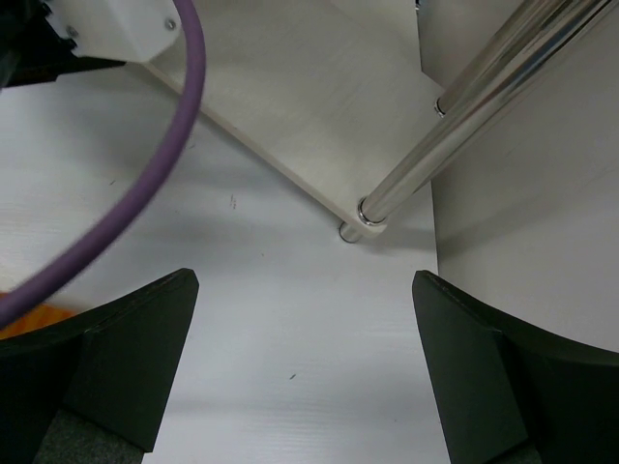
I'd like the distance from the camera to the shelf leg at x=464, y=107.
Answer: 21.0 cm
Can you estimate how far pixel x=603, y=99 is from the shelf leg at x=464, y=107?
Answer: 15.2 cm
please estimate depth for pixel x=8, y=197
Answer: 34.2 cm
Find the distance between pixel x=44, y=150 and the camera.
Answer: 36.3 cm
i need the depth for pixel x=603, y=99
Answer: 28.1 cm
distance camera pixel x=82, y=217
Answer: 35.3 cm
